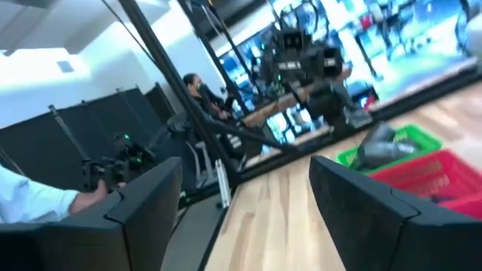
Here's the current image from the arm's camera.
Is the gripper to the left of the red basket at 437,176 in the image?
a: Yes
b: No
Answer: a
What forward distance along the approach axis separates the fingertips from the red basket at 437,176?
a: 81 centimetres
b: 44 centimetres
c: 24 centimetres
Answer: c
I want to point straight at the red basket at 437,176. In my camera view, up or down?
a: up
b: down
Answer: b
